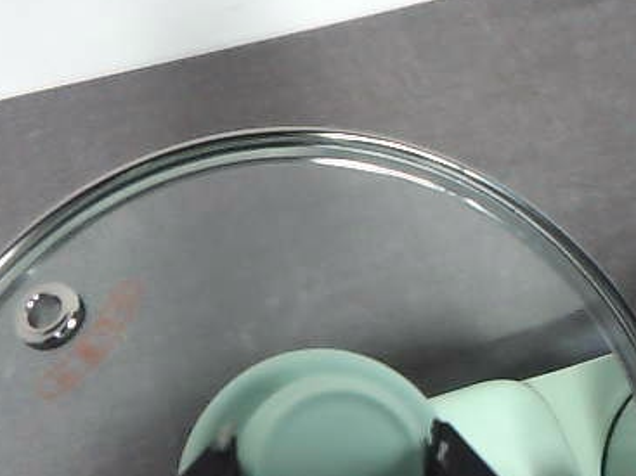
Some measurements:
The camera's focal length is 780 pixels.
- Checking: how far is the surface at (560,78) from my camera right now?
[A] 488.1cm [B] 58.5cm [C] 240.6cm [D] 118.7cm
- [B]
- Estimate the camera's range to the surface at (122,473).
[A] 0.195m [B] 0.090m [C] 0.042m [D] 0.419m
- [D]
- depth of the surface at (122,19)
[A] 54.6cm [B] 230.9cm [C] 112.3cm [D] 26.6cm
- [A]
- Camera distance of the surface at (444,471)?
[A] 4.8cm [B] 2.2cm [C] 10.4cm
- [C]
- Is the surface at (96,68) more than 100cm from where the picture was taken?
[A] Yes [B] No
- [B]
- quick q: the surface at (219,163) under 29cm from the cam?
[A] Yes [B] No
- [A]
